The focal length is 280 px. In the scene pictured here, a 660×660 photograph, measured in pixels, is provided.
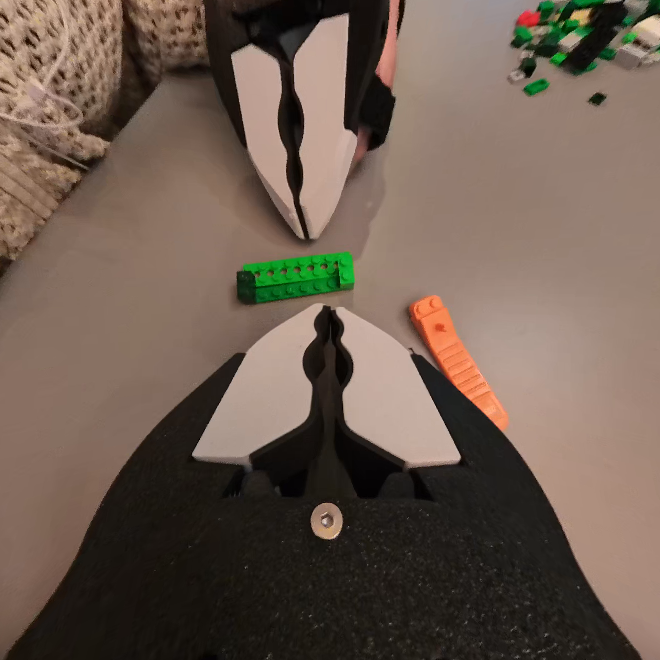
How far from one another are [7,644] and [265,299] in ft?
0.608

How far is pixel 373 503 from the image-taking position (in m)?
0.052

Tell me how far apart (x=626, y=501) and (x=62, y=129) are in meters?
0.362

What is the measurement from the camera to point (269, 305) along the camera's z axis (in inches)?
6.33

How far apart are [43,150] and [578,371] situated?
0.334 metres

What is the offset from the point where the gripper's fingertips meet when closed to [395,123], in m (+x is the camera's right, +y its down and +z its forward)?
(0.047, -0.140, 0.057)

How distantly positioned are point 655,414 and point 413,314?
0.123 metres

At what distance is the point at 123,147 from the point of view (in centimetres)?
20.6

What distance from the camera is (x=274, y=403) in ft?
0.253

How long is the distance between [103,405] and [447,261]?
0.207 metres

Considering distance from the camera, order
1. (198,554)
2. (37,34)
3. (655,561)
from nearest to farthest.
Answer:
(198,554) → (655,561) → (37,34)

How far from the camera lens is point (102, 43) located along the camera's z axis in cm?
18.9

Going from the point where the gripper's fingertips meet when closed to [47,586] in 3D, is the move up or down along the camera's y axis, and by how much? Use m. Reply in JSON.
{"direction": "down", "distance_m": 0.124}

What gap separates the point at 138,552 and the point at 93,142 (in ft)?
0.855

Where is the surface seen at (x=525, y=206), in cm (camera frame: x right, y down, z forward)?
(12.2, -7.7, 17.3)

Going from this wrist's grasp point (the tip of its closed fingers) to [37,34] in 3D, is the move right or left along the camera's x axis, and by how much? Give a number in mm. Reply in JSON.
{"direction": "left", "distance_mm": 163}

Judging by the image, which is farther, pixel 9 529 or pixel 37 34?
pixel 37 34

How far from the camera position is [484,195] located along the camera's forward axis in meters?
0.177

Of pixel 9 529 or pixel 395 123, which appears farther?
pixel 395 123

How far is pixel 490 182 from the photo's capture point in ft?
0.592

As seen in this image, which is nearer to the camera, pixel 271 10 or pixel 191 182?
pixel 271 10

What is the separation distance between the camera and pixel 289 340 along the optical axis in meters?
0.102

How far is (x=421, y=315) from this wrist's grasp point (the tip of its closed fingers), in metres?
0.048

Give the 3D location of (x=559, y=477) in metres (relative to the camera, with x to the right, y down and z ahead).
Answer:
(0.105, 0.068, 0.127)

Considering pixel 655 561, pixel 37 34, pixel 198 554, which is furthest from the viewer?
pixel 37 34

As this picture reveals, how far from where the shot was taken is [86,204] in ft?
0.624

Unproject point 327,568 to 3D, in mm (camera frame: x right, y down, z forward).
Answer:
(0, 38, 44)
